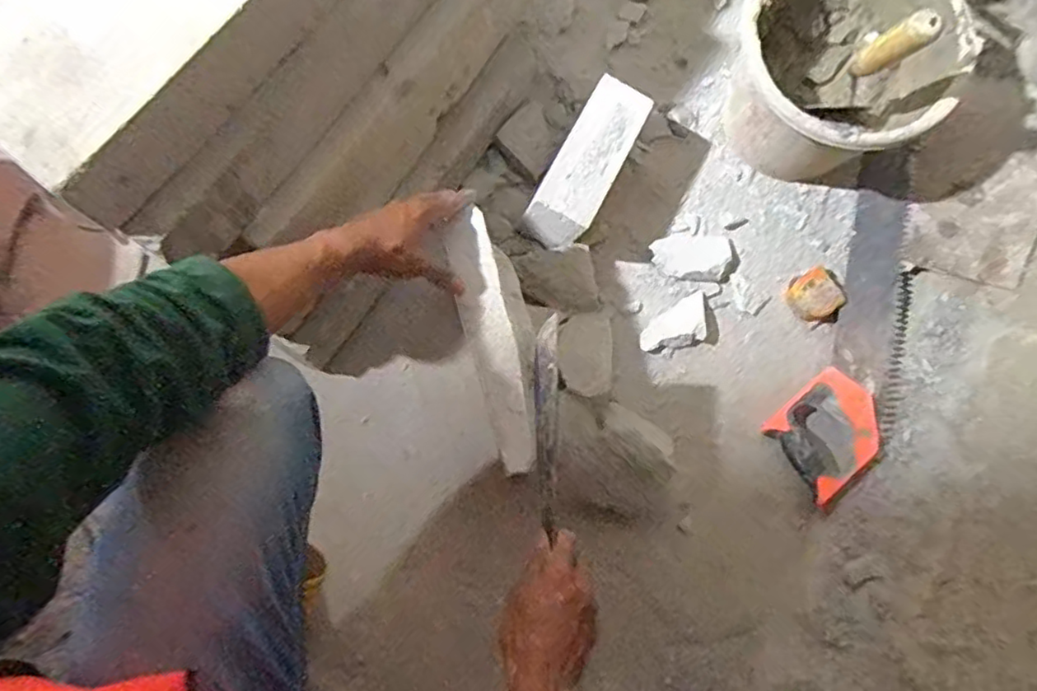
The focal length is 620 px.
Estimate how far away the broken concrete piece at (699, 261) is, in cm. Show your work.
Edge pixels: (651, 254), (738, 261)
True size ≈ 11.8 cm
Apparent size = sqrt((738 - 651)^2 + (261 - 254)^2) = 87 px
Depth = focal length * true size / apparent size = 620 * 11.8 / 87 = 84.1 cm
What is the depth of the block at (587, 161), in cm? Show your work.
Edge pixels: (630, 86), (543, 245)
True size ≈ 23.2 cm
Apparent size = sqrt((630 - 543)^2 + (245 - 86)^2) = 181 px
Depth = focal length * true size / apparent size = 620 * 23.2 / 181 = 79.5 cm
